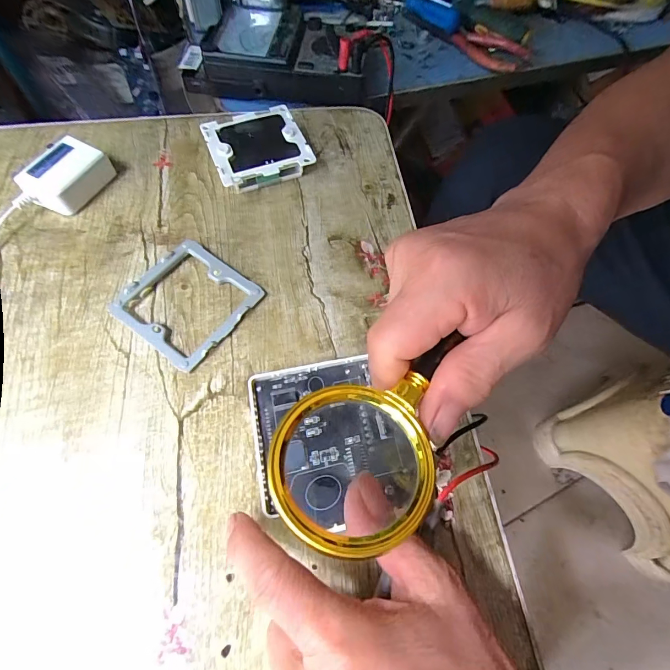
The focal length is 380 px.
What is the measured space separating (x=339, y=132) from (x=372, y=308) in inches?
8.09

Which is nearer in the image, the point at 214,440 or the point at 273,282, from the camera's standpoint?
the point at 214,440

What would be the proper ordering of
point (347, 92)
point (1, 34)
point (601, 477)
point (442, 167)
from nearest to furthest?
point (347, 92) → point (1, 34) → point (601, 477) → point (442, 167)

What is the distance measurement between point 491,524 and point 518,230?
0.558 ft

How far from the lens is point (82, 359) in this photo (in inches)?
10.61

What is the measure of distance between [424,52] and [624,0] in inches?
12.24

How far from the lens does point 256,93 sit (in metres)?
0.40

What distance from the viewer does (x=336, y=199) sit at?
0.34m

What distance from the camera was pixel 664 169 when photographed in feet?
0.81

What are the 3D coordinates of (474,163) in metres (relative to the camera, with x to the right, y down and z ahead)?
(0.314, -0.388, 0.853)

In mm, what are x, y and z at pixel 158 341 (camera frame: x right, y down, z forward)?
(-126, 4, 271)

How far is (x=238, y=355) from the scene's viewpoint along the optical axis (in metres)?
0.27

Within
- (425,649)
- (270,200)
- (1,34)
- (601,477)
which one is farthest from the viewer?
(601,477)

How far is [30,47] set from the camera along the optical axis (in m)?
0.51

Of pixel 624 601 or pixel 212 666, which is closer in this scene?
pixel 212 666

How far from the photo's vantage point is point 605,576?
63.1 cm

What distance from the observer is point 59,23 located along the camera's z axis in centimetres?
62.8

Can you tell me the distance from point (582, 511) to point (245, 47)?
2.816ft

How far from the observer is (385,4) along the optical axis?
522 mm

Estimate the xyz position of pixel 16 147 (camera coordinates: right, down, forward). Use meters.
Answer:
(-0.306, -0.180, 0.363)

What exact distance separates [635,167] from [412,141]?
0.67 meters

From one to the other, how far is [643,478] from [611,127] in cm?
54.2

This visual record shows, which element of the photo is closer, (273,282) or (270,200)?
(273,282)
